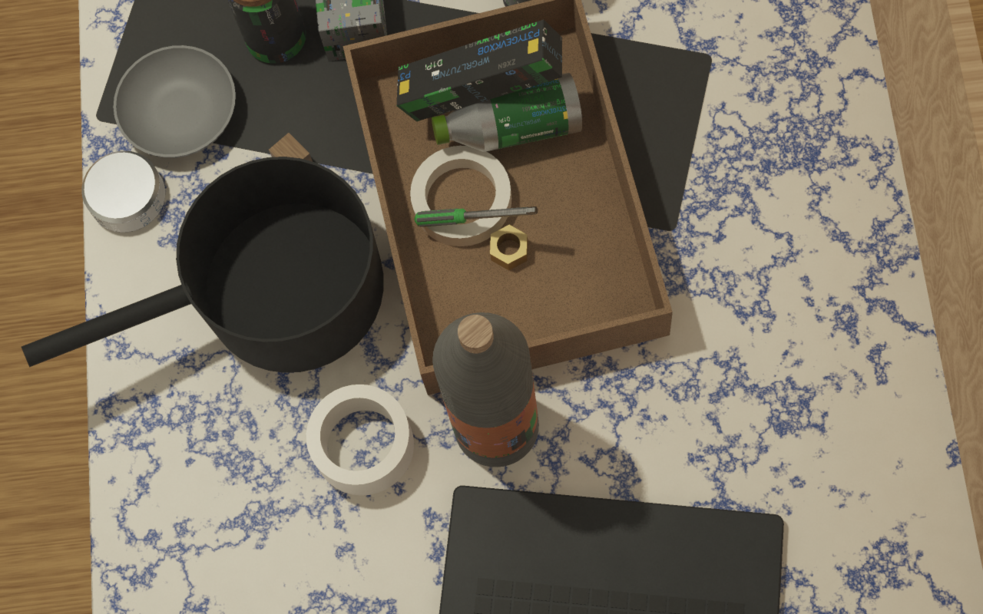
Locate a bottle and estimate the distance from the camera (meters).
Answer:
(514, 117), 1.775 meters

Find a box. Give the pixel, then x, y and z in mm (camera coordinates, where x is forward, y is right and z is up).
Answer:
(480,70), at (1735, -11, 242)

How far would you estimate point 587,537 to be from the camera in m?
1.690

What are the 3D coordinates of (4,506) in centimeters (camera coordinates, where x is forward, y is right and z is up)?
(273.1, -78.6, -32.3)

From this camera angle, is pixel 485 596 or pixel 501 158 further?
pixel 501 158

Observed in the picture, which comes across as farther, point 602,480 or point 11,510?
point 11,510

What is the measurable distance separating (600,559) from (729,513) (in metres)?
0.137

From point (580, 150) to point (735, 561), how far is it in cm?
47.6

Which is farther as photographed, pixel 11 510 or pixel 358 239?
pixel 11 510

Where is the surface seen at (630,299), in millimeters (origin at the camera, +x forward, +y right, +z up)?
(1778, 146, 8)

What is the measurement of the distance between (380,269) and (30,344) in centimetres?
36.3

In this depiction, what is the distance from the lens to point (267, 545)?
5.643 ft

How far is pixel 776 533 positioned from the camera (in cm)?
168.0

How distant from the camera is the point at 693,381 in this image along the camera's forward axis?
5.737 feet

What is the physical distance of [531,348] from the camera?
1.697 m

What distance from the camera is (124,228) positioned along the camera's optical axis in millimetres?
1828

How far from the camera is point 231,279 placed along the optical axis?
1.813 m

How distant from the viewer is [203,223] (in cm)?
176.3

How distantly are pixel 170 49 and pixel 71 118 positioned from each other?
1.143 m
